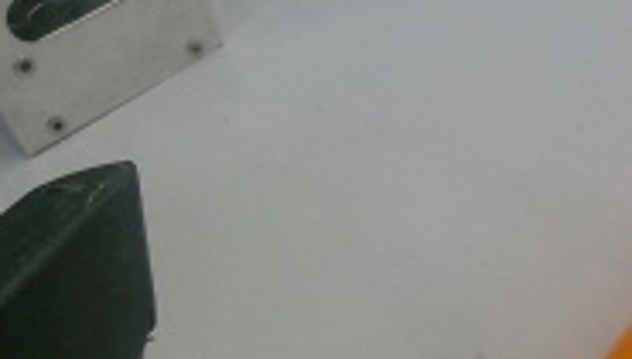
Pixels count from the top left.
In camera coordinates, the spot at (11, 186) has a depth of 321 mm.
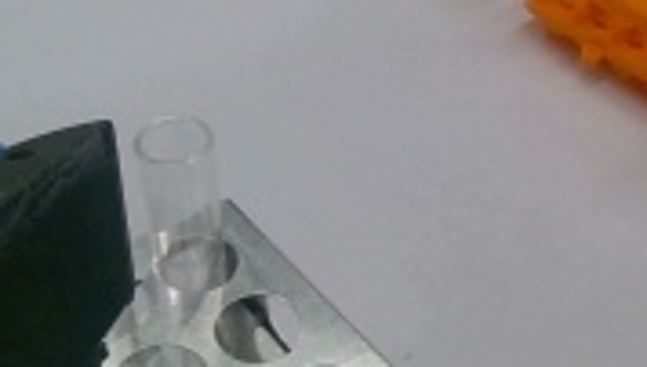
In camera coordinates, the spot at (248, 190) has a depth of 313 mm.
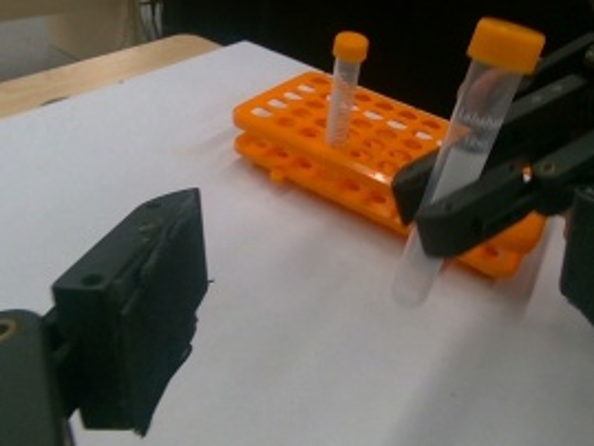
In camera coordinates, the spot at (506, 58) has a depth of 136 mm.
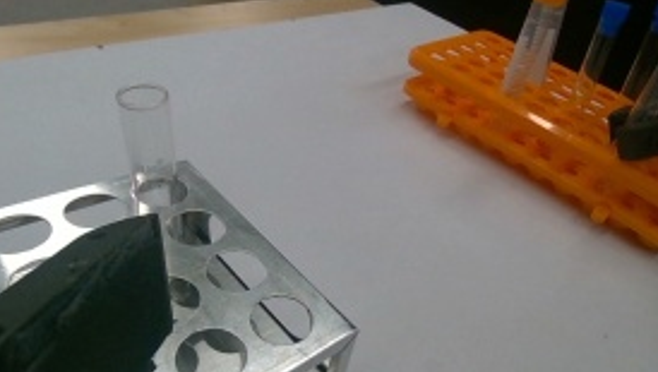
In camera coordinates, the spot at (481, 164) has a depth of 391 mm.
